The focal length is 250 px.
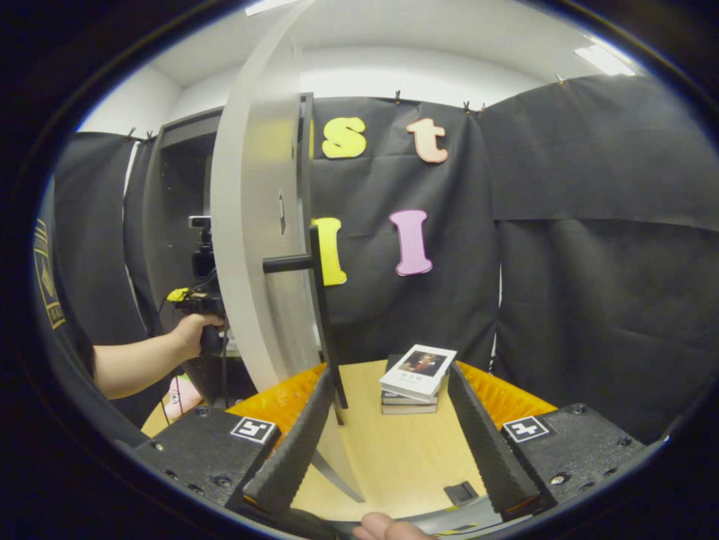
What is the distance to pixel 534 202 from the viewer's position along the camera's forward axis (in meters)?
0.78

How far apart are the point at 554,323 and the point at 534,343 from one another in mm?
157

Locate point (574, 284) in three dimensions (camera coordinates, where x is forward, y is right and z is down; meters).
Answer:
(0.671, 0.804, 0.037)

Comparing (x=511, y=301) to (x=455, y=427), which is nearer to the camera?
(x=455, y=427)

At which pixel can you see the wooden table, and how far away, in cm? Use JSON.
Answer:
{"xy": [394, 450], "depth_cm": 45.2}

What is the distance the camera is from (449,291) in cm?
98.1

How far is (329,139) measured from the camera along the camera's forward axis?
0.87 metres

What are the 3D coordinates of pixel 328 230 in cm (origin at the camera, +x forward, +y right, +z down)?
(90.9, -11.6, -16.9)

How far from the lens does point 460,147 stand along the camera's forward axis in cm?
91.4

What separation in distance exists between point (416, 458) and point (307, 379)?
542mm

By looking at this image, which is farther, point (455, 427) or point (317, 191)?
point (317, 191)

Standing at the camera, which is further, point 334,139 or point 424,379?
point 334,139

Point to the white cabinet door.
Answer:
(255, 247)

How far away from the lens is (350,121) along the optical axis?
87.3cm

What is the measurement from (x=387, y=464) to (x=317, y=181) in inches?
41.41

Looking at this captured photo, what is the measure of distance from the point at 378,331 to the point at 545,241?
2.620ft

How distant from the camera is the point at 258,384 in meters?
0.13

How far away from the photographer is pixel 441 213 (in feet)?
3.10

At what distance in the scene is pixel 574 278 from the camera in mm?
666
